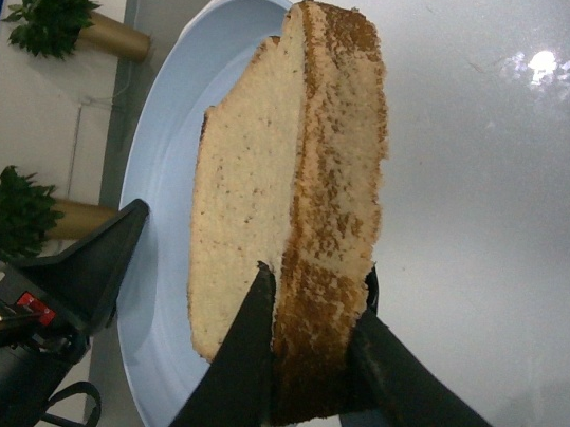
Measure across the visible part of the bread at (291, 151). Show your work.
True size ≈ 7.1 cm
Edges: (273, 350), (305, 1)
Size in the image = √((305 − 273)² + (350 − 1)²) = 350 px
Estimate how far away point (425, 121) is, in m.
0.439
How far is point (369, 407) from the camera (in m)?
0.067
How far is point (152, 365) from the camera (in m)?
0.228
